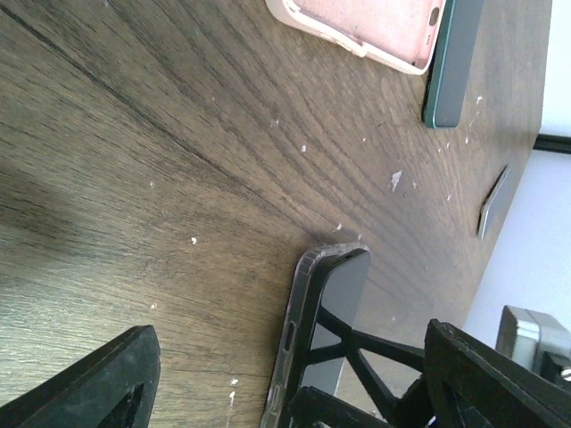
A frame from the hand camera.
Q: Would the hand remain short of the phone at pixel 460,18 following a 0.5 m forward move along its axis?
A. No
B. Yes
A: A. No
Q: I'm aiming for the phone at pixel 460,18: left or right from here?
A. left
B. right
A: B. right
